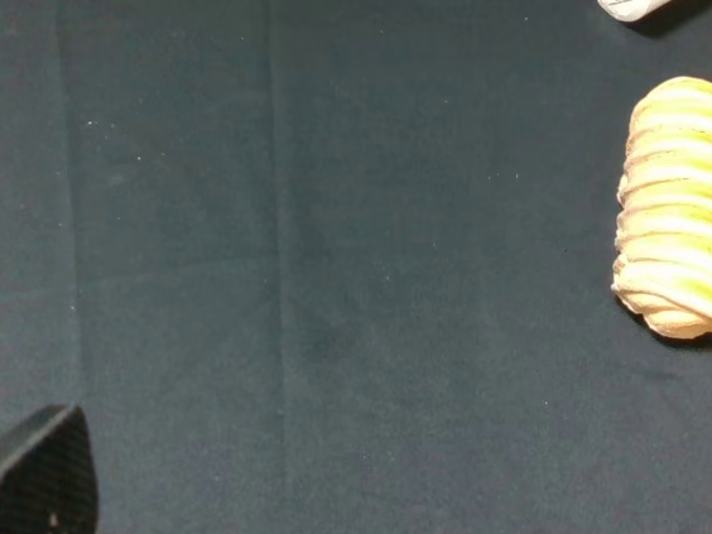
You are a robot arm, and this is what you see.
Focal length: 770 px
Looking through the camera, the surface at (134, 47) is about 47.9 centimeters away.
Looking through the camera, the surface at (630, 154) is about 40.9 centimeters away.
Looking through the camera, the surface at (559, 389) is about 36.4 centimeters away.
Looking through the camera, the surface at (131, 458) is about 35.7 centimeters away.
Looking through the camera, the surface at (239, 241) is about 40.9 centimeters away.
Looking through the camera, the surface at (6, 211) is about 42.3 centimeters away.
